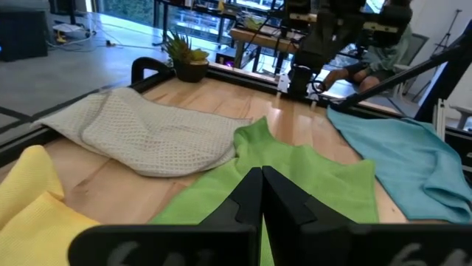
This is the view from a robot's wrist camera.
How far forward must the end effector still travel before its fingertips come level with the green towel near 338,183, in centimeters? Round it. 25 centimeters
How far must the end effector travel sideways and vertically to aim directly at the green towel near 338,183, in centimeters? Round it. 15 centimeters right / 15 centimeters down
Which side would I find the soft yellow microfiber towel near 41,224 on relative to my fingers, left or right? left
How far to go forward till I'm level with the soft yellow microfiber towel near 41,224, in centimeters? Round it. 9 centimeters
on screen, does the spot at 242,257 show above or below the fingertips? below
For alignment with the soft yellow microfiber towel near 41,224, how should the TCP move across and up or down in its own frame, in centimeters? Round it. 20 centimeters left / 10 centimeters down
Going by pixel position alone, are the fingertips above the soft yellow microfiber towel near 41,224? yes
